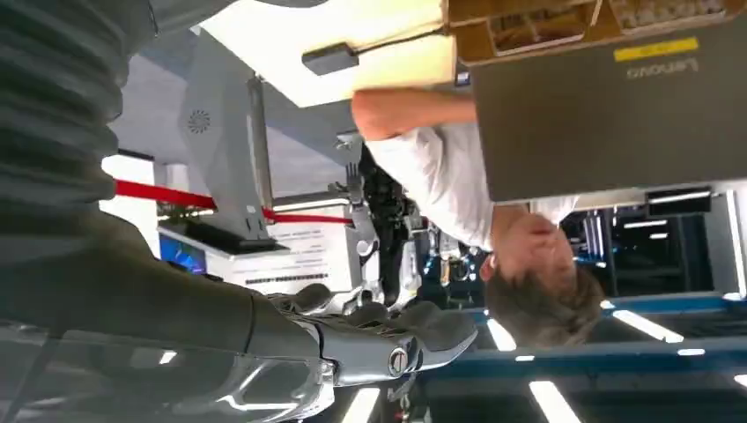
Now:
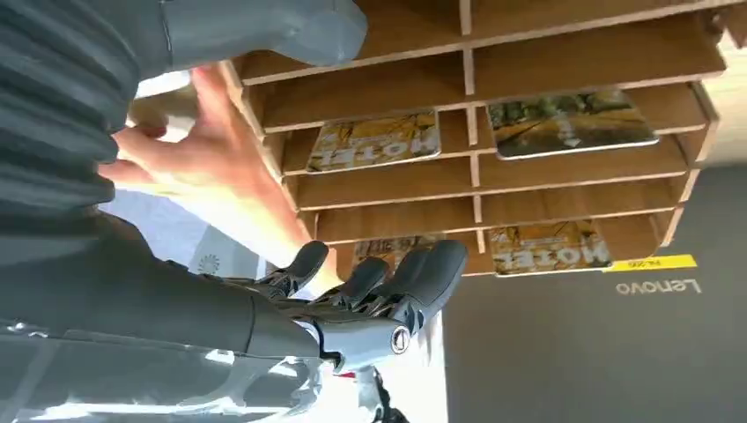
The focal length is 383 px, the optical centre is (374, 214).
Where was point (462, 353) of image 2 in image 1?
[495, 138]
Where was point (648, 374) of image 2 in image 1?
[644, 138]
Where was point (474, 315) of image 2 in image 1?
[503, 107]
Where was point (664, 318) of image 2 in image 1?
[663, 95]
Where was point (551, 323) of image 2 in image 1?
[569, 108]
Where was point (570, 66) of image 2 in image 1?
out of view
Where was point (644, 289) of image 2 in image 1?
[649, 73]
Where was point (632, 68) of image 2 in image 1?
out of view
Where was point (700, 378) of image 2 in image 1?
[683, 136]
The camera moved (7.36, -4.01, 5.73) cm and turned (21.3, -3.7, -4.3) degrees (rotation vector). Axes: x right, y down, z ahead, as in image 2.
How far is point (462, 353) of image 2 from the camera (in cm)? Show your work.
Same point in image 1: (495, 138)
Lens distortion: small
Corrected for the turn = (495, 138) rotated by (-21.3, 3.7, 4.3) degrees = (523, 292)
Disparity in x = 523 - 462 = 61 px
Pixels from centre = 523 - 374 = 149 px
Depth = (focal length × move right - pixels from centre × move ahead) / disparity = (383 × 7.36 - 149 × 5.73) / 61 = (2818.88 - 853.77) / 61 = 1965.11 / 61 = 32.2 cm
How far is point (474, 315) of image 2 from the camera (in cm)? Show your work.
Same point in image 1: (503, 107)
Lens distortion: small
Corrected for the turn = (503, 107) rotated by (-21.3, 3.7, 4.3) degrees = (530, 262)
Disparity in x = 530 - 474 = 56 px
Pixels from centre = 530 - 374 = 156 px
Depth = (focal length × move right - pixels from centre × move ahead) / disparity = (383 × 7.36 - 156 × 5.73) / 56 = (2818.88 - 893.88) / 56 = 1925 / 56 = 34.4 cm
